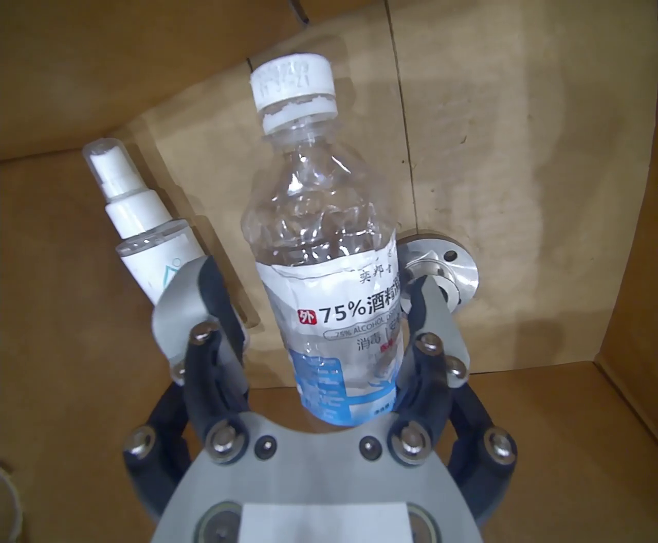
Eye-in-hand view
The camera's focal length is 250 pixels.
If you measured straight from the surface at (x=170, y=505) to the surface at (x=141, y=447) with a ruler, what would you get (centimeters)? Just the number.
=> 2.3
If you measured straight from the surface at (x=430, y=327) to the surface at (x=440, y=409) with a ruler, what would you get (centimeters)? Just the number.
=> 3.5
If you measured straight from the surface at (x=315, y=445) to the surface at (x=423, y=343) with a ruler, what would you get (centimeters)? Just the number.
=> 5.1
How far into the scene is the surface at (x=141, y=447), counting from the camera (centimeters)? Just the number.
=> 6.5
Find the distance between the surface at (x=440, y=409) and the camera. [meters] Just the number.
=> 0.068
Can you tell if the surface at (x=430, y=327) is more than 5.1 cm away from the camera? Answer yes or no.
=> yes
